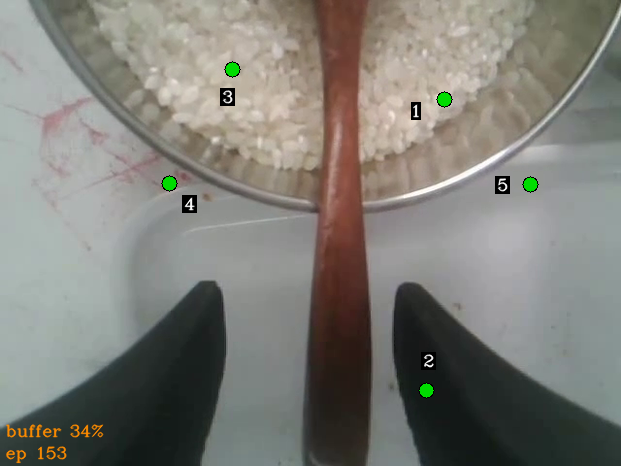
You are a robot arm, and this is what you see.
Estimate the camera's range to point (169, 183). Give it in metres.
0.166 m
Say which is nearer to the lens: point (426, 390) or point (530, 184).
point (426, 390)
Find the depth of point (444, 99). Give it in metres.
0.136 m
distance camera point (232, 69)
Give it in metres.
0.121 m
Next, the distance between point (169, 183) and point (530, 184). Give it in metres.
0.141 m
